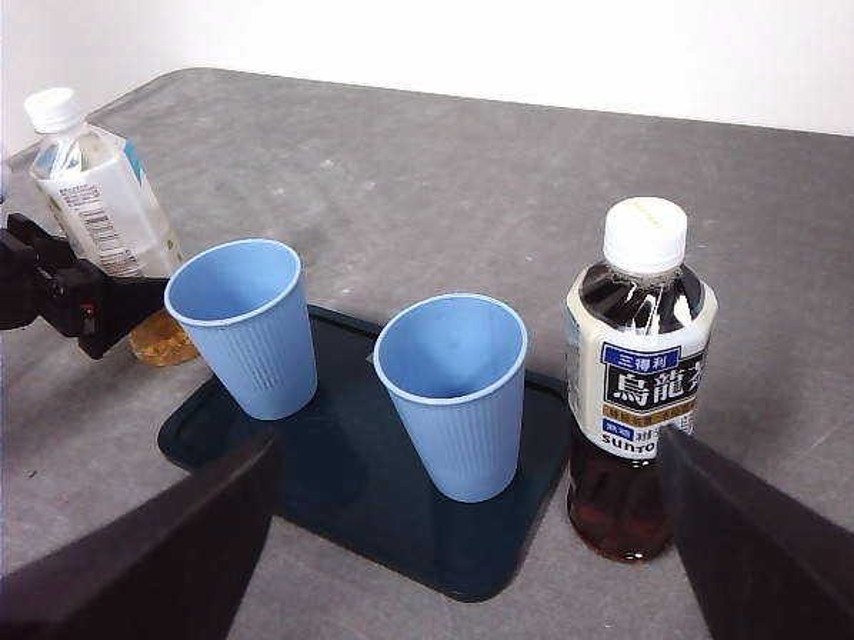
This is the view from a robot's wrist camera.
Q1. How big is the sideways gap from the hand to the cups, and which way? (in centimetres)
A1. left 13.0cm

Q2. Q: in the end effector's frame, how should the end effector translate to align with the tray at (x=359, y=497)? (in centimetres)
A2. left 6.8cm; down 18.9cm

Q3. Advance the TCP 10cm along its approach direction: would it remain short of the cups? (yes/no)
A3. yes

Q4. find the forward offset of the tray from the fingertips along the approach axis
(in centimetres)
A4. 22.2cm

